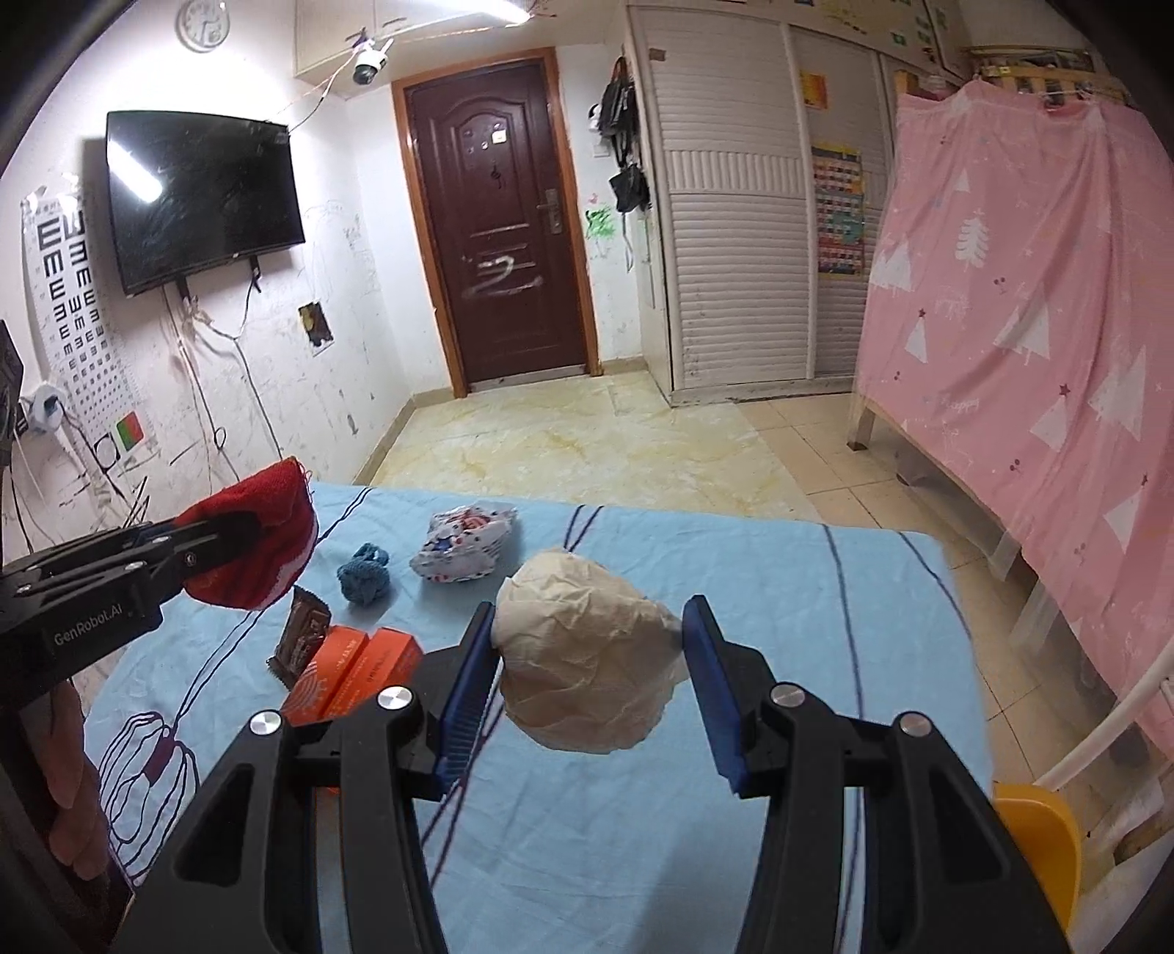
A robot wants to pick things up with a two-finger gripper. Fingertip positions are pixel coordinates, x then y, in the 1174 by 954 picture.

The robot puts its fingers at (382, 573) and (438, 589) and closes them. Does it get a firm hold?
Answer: No

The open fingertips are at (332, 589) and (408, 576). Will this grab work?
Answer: Yes

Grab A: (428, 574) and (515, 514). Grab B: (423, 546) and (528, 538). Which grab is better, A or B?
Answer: B

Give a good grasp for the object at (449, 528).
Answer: [[417, 534], [532, 531]]

